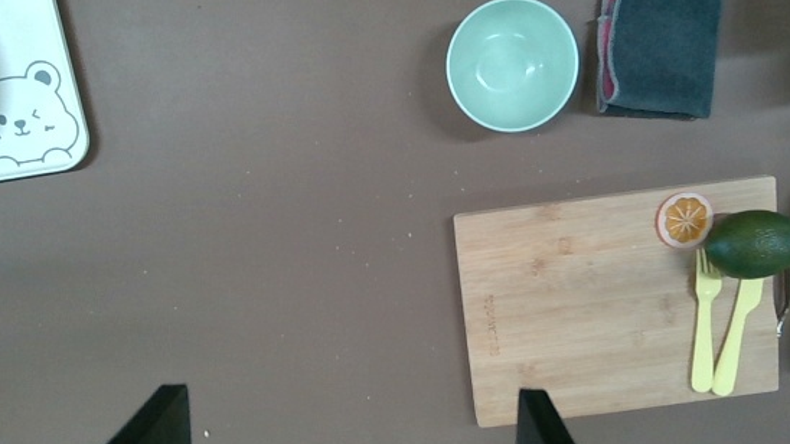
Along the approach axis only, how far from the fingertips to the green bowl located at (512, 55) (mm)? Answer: 394 millimeters
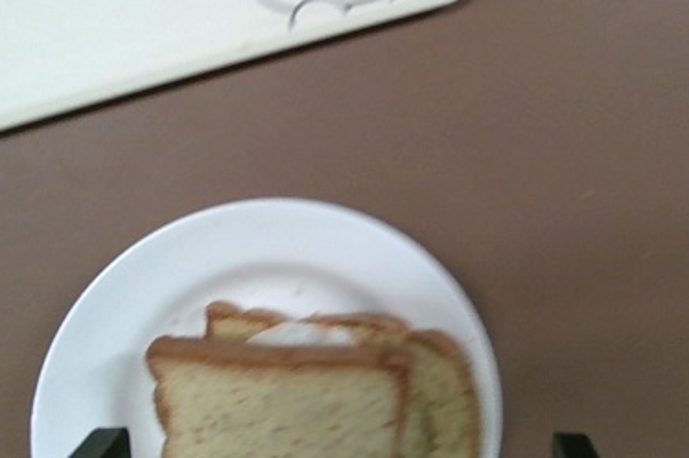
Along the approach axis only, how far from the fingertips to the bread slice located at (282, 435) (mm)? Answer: 142 millimeters
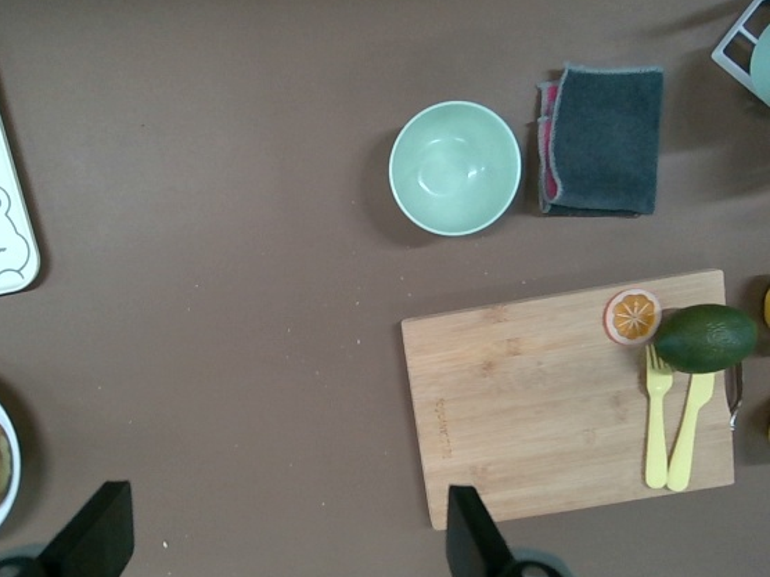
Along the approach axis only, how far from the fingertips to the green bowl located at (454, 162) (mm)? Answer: 376 millimeters
